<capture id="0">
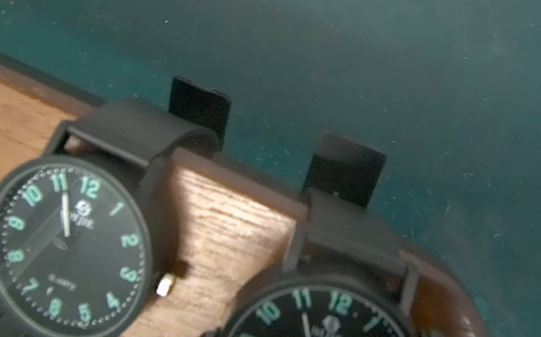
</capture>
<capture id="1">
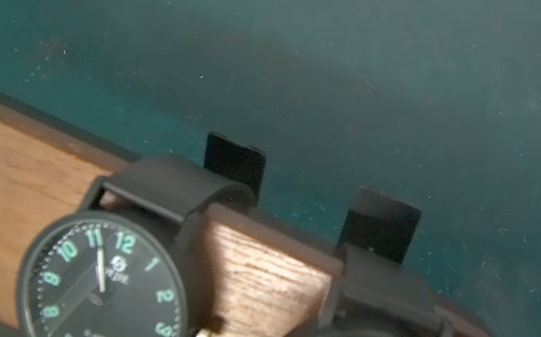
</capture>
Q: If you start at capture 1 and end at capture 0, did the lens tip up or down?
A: down
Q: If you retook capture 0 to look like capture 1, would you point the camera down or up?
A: up
